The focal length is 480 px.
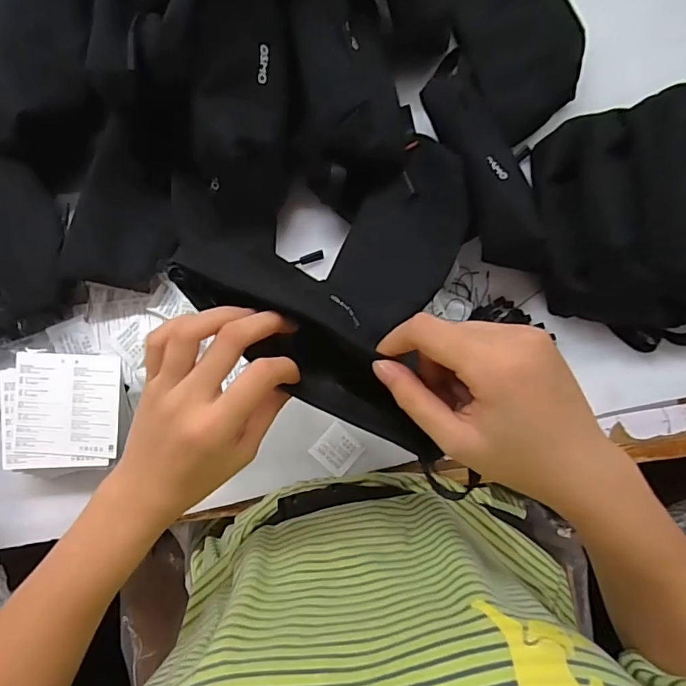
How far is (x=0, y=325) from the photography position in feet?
1.43

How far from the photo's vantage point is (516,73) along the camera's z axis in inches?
19.05

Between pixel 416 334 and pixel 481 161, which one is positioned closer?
pixel 416 334

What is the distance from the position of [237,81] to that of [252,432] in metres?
0.28

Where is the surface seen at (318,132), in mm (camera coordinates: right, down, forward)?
(-23, -173, 422)

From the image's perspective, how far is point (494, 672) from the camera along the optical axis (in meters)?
0.20

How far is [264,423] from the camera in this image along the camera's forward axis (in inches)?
11.24

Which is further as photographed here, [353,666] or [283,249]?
[283,249]

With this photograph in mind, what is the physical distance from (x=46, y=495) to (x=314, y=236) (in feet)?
1.22

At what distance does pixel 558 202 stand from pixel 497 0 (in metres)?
0.20

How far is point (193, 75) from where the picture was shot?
374mm

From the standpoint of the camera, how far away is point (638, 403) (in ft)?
1.52

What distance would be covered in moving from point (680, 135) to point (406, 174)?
0.22m

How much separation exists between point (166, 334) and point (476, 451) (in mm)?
168

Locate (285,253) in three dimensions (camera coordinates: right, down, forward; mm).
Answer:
(-57, -84, 475)

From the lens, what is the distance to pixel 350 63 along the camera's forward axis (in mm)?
407

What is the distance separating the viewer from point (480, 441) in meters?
0.23

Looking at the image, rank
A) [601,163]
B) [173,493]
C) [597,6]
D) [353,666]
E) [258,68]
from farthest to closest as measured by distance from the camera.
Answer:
[597,6] > [601,163] > [258,68] > [173,493] > [353,666]

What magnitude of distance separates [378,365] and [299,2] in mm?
320

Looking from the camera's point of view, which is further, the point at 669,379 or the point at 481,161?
the point at 669,379

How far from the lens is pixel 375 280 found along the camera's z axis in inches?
17.33

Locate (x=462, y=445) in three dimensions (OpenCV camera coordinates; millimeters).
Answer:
(59, 52, 237)

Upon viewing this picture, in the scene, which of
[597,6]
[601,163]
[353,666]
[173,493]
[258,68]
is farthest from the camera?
[597,6]
